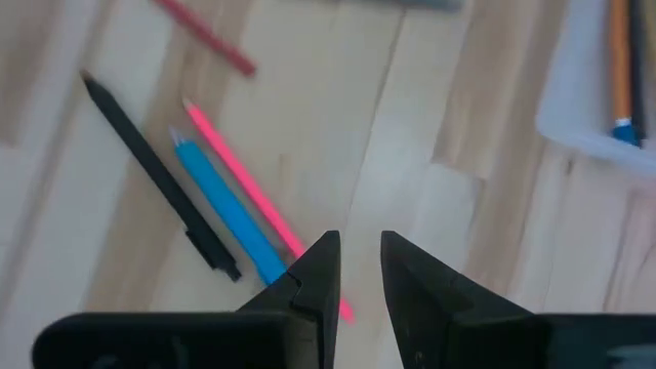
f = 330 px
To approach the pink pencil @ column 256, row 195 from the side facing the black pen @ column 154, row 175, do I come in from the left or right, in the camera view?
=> left
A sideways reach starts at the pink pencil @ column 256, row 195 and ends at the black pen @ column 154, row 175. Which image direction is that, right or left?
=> left
